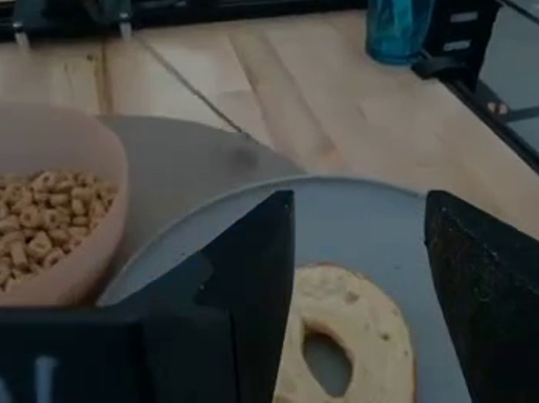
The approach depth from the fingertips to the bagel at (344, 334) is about 11.4 cm.
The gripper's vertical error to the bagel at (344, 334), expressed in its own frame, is 13.6 cm down.
